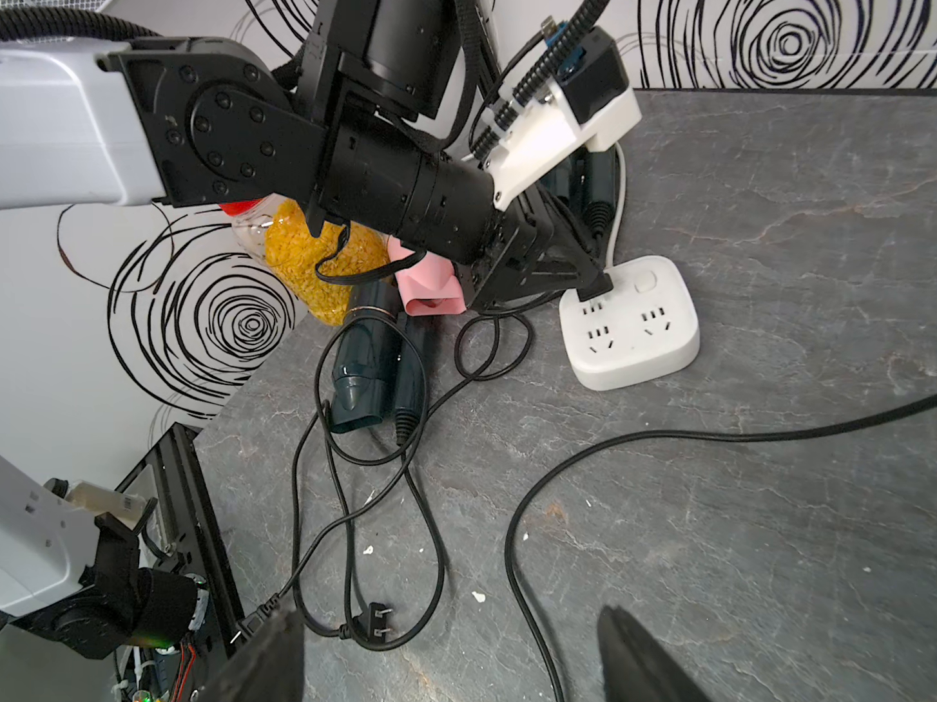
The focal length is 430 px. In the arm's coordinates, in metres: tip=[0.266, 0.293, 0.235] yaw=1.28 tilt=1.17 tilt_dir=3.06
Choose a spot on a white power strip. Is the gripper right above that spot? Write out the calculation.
White power strip: pixel (633, 331)
Where the gripper would land: (618, 701)
Offset right in the image ≈ 0.067 m
Offset up in the image ≈ 0.218 m
Image right, in the arm's axes = (cos(yaw), sin(yaw)) = (cos(1.28), sin(1.28)) = (0.287, 0.958)
Image up, in the arm's axes = (-sin(yaw), cos(yaw)) = (-0.958, 0.287)
Move = offset right × image right + offset up × image up = 0.067 × (0.287, 0.958) + 0.218 × (-0.958, 0.287) = (-0.190, 0.127) m
Goal = tip + move = (0.266, 0.293) + (-0.190, 0.127) = (0.076, 0.420) m
Length of the move = √((-0.190)² + 0.127²) = 0.229 m
Lined up (within 0.02 m)? 0.229 ≥ 0.02, so no
